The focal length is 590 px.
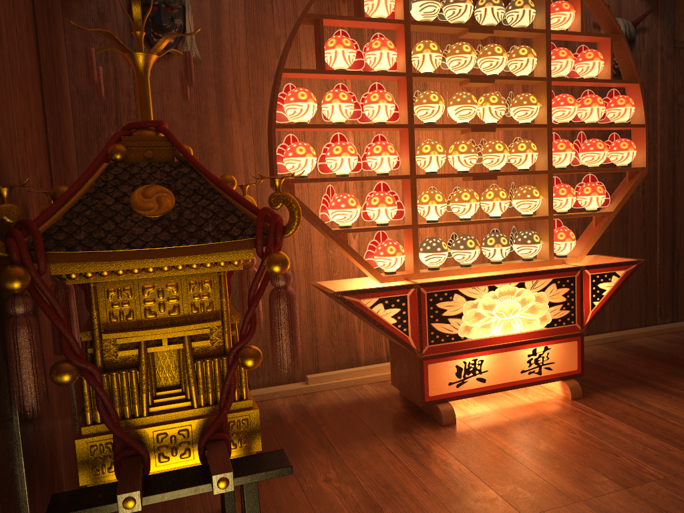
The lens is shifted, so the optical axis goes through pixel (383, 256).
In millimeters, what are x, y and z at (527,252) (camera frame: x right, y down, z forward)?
(702, -18, 2877)

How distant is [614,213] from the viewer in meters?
3.03

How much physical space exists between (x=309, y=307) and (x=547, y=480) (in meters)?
1.54

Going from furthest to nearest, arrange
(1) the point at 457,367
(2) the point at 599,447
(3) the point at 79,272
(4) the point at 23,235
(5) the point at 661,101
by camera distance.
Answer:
(5) the point at 661,101 > (1) the point at 457,367 > (2) the point at 599,447 > (3) the point at 79,272 > (4) the point at 23,235

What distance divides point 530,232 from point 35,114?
2108 millimetres

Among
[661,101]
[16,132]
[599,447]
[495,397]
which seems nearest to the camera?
[16,132]

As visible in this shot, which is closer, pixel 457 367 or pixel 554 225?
pixel 457 367

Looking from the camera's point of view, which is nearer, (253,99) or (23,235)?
(23,235)

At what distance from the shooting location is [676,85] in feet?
12.9

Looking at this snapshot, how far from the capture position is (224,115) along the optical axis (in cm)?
290

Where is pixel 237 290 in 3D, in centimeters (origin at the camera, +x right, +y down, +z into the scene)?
(-74, 17, 300)

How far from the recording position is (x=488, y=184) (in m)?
3.47

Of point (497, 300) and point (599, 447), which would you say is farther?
point (497, 300)

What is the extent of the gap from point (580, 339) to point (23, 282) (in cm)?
243

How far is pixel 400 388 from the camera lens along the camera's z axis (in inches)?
110

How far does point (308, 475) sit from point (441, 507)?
524mm

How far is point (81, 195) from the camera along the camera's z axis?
1.23m

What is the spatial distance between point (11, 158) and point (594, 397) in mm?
2525

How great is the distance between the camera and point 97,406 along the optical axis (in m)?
1.19

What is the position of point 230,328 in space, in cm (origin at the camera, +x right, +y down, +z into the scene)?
(-36, 17, 138)

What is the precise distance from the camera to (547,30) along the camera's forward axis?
2.80m

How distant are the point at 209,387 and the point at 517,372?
1.76 metres

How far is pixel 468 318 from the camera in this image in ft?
8.62
